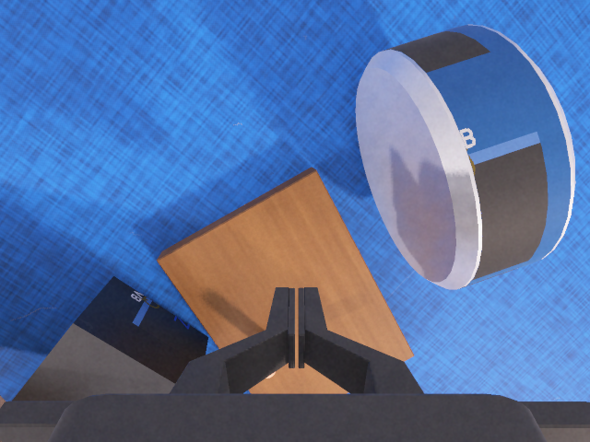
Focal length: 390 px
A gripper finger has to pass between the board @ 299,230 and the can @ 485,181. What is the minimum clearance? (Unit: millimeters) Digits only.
15
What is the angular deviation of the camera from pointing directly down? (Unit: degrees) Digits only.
16
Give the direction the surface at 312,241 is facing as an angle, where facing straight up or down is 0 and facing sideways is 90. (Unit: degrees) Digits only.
0
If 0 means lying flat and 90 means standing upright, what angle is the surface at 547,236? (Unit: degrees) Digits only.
26
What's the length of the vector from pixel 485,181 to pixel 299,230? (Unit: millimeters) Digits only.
87
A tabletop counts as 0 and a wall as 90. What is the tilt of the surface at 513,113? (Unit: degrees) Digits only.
24
